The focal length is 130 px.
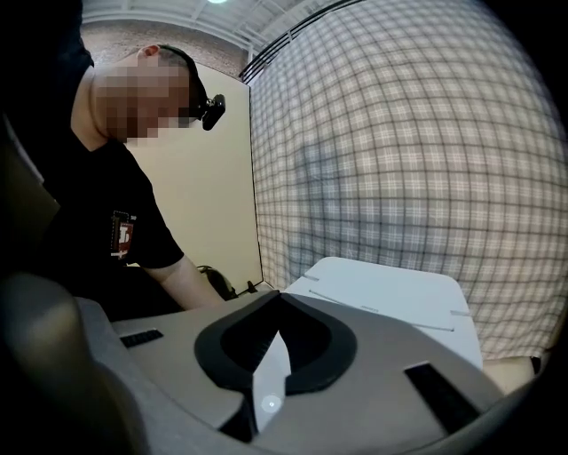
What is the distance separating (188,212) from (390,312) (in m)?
0.86

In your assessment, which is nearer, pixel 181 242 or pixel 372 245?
pixel 372 245

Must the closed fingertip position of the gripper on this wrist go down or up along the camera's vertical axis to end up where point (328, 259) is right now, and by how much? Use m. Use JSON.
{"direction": "down", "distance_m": 0.061}

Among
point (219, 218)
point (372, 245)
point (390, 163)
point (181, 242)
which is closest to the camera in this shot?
point (390, 163)

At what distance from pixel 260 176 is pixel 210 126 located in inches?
28.34

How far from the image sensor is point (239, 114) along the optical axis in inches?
30.93

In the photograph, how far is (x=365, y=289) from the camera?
0.865 ft

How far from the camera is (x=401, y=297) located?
0.680 ft

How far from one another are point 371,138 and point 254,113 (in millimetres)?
861

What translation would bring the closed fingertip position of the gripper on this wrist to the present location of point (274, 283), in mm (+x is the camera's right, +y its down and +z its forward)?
(-61, 352, 790)

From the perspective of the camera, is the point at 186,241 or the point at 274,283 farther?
the point at 274,283

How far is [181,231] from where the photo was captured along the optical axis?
59.9cm

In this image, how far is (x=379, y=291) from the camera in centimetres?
24.3

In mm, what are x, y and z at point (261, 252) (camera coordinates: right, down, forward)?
(-170, 202, 970)

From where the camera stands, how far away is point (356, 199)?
42.5 cm

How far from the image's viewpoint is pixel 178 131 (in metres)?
0.52

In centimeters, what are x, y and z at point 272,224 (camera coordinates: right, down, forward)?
(-7.0, -0.7, 80.8)

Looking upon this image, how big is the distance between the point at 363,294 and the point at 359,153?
0.42 meters

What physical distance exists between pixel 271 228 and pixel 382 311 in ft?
2.31

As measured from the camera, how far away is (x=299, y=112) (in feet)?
1.72

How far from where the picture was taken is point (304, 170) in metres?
0.57

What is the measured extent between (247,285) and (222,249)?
0.34m

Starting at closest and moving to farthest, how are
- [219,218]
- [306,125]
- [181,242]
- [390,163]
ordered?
[390,163] < [306,125] < [181,242] < [219,218]

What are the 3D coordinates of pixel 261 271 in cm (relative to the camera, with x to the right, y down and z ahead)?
(-18.1, 36.2, 101.3)

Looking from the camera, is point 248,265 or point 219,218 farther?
point 248,265

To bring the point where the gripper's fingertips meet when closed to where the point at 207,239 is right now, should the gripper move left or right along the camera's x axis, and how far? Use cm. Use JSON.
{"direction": "left", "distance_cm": 43.8}

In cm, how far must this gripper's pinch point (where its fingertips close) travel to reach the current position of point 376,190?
43.4
